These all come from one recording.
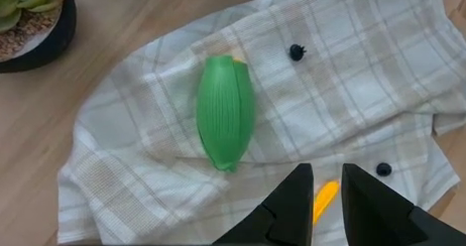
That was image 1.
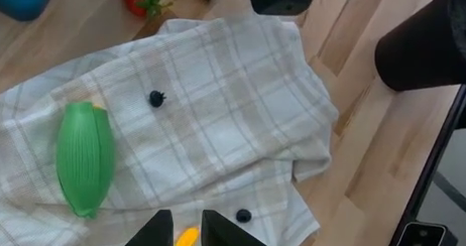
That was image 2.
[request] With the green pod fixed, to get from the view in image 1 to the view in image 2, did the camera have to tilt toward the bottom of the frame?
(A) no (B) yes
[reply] A
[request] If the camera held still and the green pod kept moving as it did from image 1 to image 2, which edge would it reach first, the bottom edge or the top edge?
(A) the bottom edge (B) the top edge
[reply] A
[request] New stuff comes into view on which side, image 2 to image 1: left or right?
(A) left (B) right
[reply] A
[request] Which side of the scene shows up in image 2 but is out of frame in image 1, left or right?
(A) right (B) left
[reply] A
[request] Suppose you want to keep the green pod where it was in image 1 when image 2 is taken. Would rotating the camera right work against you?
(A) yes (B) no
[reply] A
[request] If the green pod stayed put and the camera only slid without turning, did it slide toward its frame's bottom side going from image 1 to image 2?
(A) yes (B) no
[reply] B
